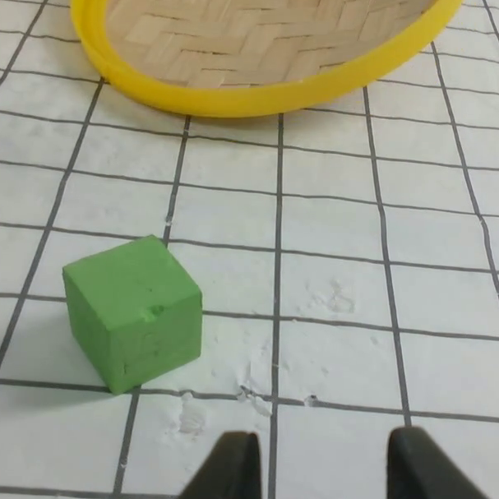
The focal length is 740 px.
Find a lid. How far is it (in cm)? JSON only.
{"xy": [261, 39], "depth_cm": 41.5}
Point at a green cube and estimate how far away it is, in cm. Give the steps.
Position in the image: (134, 311)
Endpoints: (107, 250), (164, 373)
Apparent size = sqrt((164 - 107)^2 + (373 - 250)^2) = 136 px
Real size ≈ 4.7 cm
Depth = focal length * real size / apparent size = 740 * 4.7 / 136 = 25.6 cm
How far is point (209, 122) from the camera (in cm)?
38.2
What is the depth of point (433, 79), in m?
0.447
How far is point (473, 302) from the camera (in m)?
0.311
